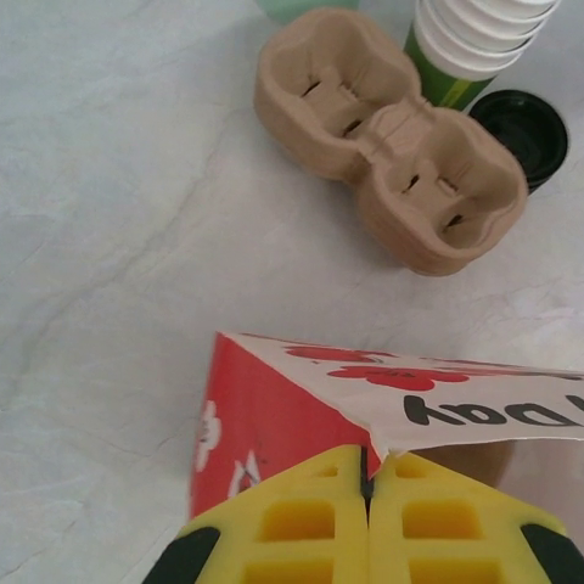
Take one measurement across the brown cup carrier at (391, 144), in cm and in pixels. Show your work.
Actual size ≈ 21.1 cm
Opposite edges: (277, 34), (494, 245)
Size in the image = √((494 − 277)² + (245 − 34)²) = 303 px
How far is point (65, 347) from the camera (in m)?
0.333
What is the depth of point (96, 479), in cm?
32.0
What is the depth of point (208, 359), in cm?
35.5
